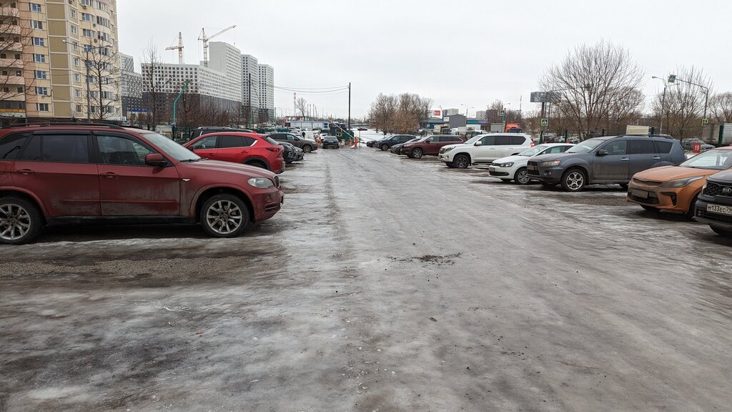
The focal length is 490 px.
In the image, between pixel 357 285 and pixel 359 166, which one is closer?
pixel 357 285

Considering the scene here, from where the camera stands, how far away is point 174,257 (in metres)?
6.62

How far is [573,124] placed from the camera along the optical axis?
1512 inches

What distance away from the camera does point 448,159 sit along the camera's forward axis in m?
26.7

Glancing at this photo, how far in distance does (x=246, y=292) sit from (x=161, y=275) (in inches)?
52.2

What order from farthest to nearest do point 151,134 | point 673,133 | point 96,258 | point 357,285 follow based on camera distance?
point 673,133, point 151,134, point 96,258, point 357,285

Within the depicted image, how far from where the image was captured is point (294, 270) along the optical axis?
6.01 metres

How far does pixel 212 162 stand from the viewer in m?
8.44

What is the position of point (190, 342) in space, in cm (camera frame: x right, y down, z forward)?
(-138, 107, 388)

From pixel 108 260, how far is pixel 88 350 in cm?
306

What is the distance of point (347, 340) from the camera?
3.90m

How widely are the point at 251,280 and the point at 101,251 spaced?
281 cm

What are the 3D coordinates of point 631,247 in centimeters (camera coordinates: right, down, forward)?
(404, 63, 750)

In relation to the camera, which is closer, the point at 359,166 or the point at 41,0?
the point at 359,166

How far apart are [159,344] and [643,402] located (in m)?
3.42

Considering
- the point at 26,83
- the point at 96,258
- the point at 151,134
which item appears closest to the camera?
the point at 96,258

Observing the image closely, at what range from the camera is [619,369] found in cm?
347

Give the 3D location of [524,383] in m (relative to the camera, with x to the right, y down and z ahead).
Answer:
(1.05, 1.17, 3.27)

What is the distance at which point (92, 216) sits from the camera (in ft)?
24.4

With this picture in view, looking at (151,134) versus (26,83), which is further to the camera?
(26,83)

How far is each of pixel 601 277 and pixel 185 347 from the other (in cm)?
459

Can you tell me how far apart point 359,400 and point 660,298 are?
3.65 m

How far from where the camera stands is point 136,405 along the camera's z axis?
2984mm
